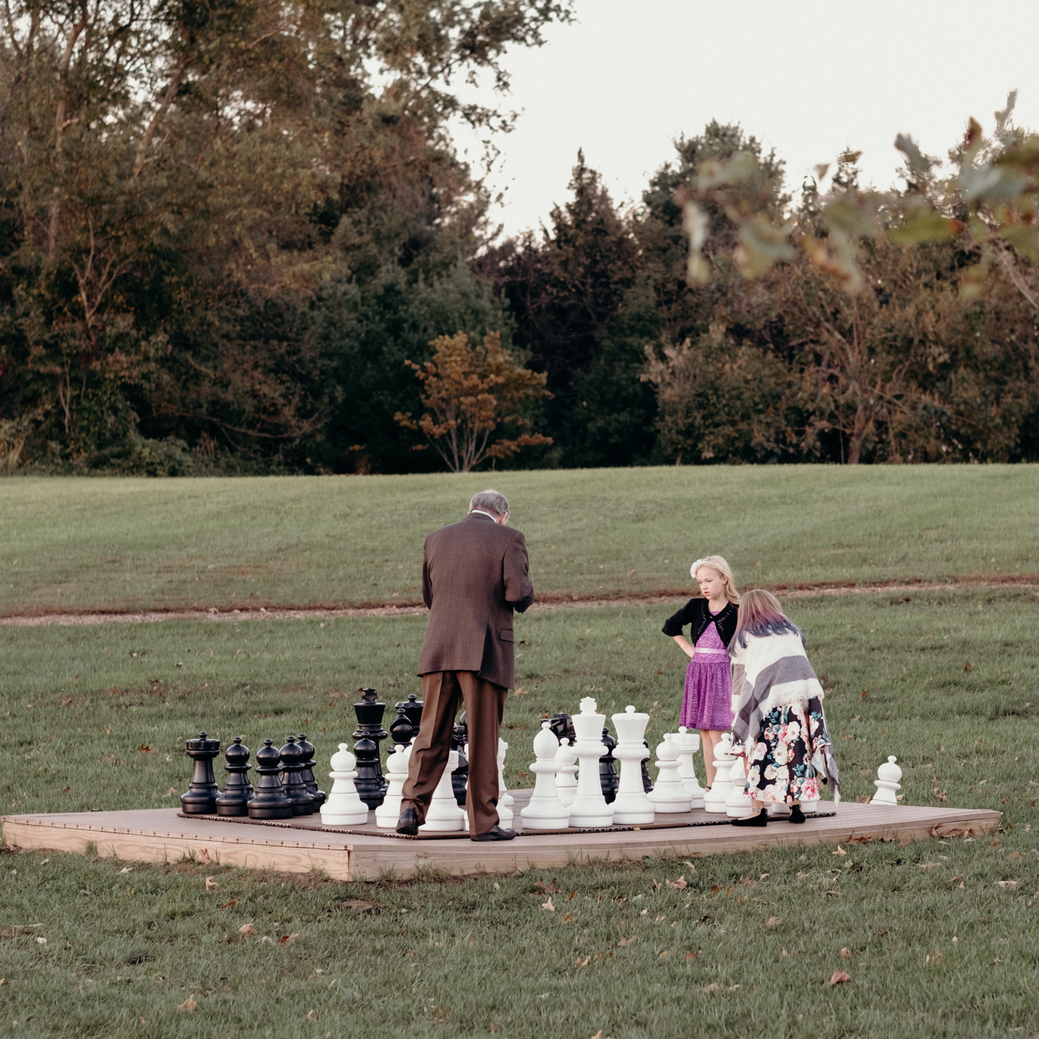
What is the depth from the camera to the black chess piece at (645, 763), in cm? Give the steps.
Edge pixels: (643, 739), (648, 792)
Actual span across the line of sight ≈ 29.7 cm
Span in the image = √((648 − 643)² + (792 − 739)²) = 53 px
Focal length ≈ 2810 px
Depth = focal length × actual span ÷ span in the image = 2810 × 29.7 ÷ 53 = 1574.7 cm
